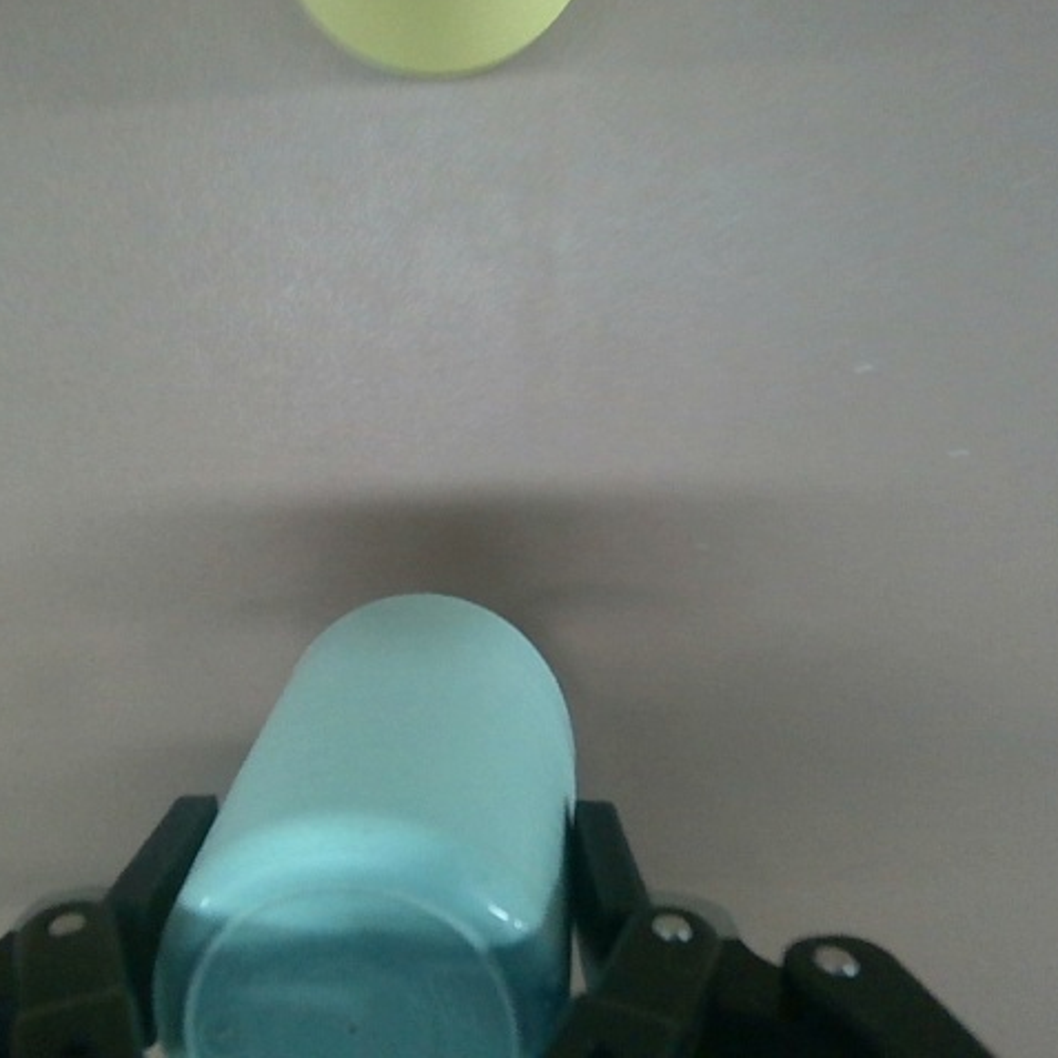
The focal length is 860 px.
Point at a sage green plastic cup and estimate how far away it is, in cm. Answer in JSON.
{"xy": [371, 908], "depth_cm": 11.0}
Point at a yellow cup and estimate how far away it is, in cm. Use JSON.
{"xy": [400, 32], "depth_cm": 19.1}
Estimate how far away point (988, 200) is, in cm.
20.0
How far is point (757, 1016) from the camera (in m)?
0.10
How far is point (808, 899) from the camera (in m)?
0.23
